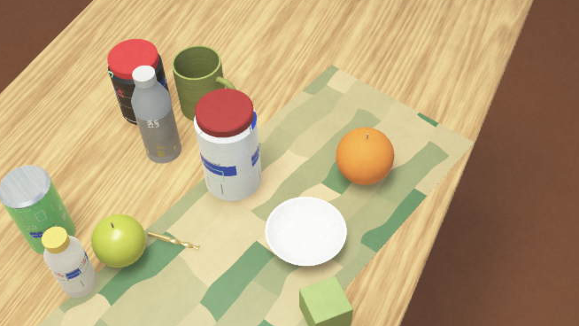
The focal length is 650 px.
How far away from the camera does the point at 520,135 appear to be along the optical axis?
1996 millimetres

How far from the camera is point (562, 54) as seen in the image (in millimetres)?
2206

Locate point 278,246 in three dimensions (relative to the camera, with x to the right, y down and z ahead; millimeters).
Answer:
(-15, 111, 860)

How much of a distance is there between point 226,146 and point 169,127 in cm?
13.7

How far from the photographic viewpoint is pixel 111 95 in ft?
3.454

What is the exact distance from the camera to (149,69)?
85.8 centimetres

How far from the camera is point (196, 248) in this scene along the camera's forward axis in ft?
2.839

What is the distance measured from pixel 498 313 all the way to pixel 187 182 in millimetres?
1030

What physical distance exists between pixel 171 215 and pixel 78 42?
1.382 feet

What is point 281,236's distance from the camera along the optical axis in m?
0.876

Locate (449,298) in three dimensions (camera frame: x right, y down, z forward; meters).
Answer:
(0.406, 0.346, 1.666)

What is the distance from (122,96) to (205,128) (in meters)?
0.219

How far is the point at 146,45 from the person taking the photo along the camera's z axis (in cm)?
95.2

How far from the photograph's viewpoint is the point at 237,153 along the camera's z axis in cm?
83.3

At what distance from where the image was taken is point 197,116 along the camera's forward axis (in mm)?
814

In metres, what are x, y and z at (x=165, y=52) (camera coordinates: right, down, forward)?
(-0.214, -0.189, 1.113)

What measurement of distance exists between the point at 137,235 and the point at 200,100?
0.191m
